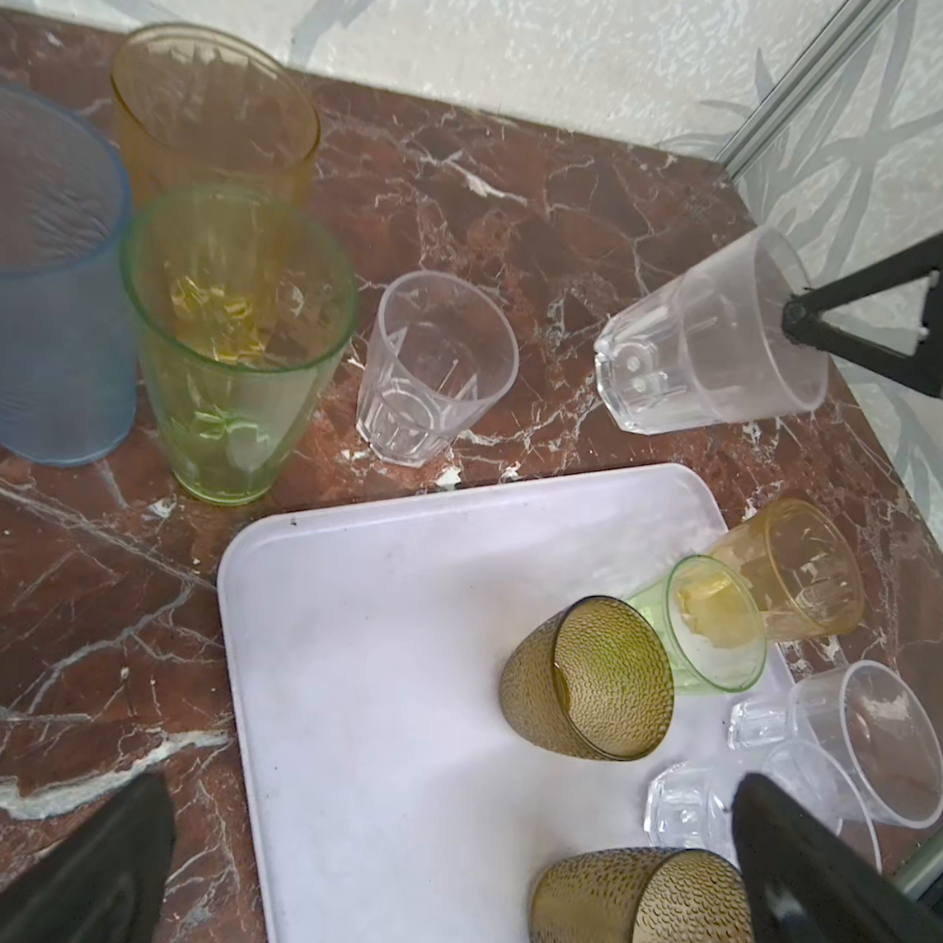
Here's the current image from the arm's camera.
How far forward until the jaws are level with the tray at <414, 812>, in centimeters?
12 cm from the fingertips.
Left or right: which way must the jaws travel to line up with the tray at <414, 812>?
From what I can see, left.
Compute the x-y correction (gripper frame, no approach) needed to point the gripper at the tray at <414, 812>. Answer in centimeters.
Go 2 cm left and 18 cm down.
